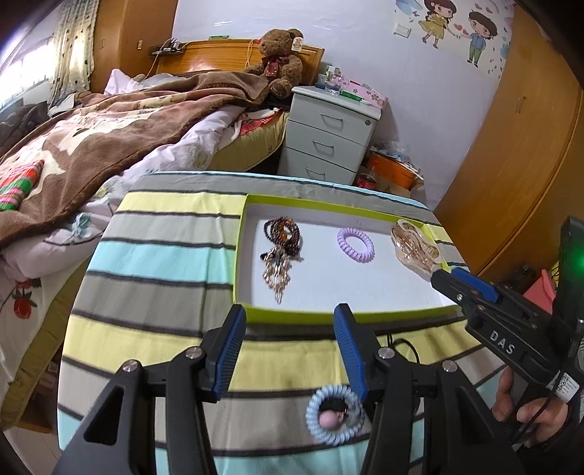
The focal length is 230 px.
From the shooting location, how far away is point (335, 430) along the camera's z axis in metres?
0.137

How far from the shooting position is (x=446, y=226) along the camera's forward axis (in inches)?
41.28

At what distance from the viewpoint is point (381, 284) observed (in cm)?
25.3

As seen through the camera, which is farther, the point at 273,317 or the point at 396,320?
the point at 396,320

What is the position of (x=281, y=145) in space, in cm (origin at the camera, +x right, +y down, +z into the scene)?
(-3.5, -52.0, 101.5)

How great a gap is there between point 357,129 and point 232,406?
1.001 meters

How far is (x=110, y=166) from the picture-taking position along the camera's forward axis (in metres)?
0.374

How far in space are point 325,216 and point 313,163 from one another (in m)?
0.823

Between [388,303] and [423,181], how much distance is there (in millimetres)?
1131

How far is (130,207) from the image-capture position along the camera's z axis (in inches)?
10.01

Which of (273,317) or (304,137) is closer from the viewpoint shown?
(273,317)

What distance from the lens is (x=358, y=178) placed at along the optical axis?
1088 mm

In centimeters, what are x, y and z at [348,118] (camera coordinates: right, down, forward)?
(25.4, -56.7, 81.3)

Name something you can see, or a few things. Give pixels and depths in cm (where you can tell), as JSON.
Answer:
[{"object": "purple coil hair tie", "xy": [355, 245]}, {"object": "striped table", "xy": [153, 263], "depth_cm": 20.9}, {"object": "gold tassel", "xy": [281, 249], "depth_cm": 24.3}, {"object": "pink bead", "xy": [334, 415], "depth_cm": 13.6}, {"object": "bed", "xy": [110, 128]}, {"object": "green-rimmed white tray", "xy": [252, 311], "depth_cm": 17.2}]

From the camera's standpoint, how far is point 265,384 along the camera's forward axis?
0.159 m

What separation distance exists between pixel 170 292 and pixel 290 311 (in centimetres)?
11.7

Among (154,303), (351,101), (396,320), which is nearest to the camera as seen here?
(154,303)

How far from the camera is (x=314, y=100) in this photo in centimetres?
80.7
